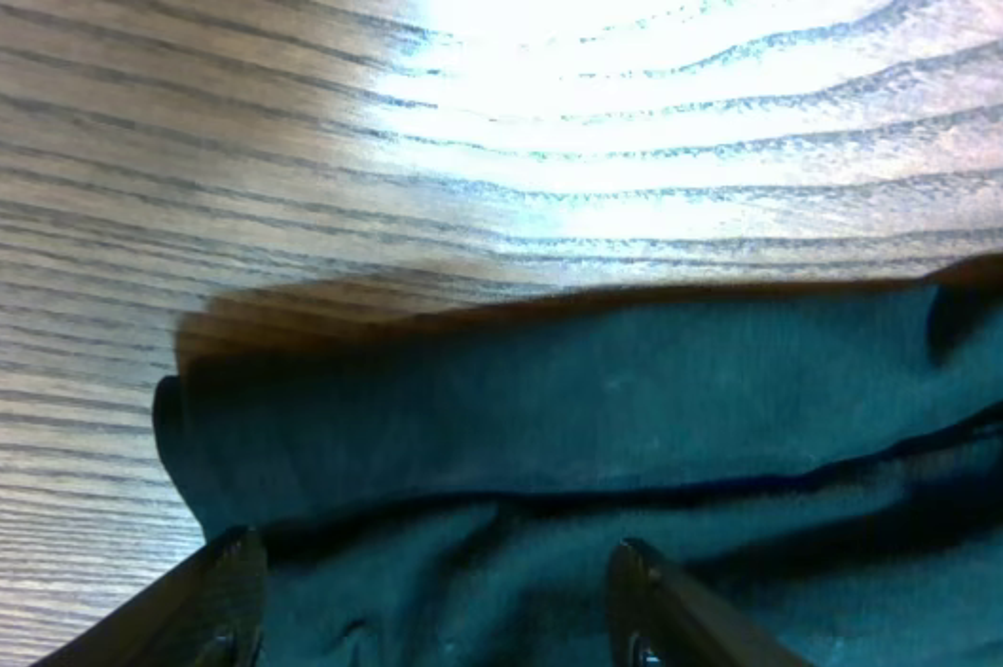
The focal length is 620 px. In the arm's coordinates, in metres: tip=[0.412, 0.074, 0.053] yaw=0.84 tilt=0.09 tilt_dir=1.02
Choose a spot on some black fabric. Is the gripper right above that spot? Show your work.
Black fabric: pixel (761, 434)
Going straight down, the gripper lands at: (419, 419)
Error right in the picture ≈ 0.079 m
Error up in the picture ≈ -0.007 m
Picture right, in the arm's axes = (cos(yaw), sin(yaw)) = (cos(0.84), sin(0.84)) = (0.667, 0.745)
Picture up, in the arm's axes = (-sin(yaw), cos(yaw)) = (-0.745, 0.667)
Move = error right × picture right + error up × picture up = 0.079 × (0.667, 0.745) + (-0.007) × (-0.745, 0.667) = (0.058, 0.054) m
Target = tip + move = (0.412, 0.074) + (0.058, 0.054) = (0.470, 0.128) m
Length of the move = √(0.058² + 0.054²) = 0.079 m
Lined up (within 0.02 m)? 0.079 ≥ 0.02, so no
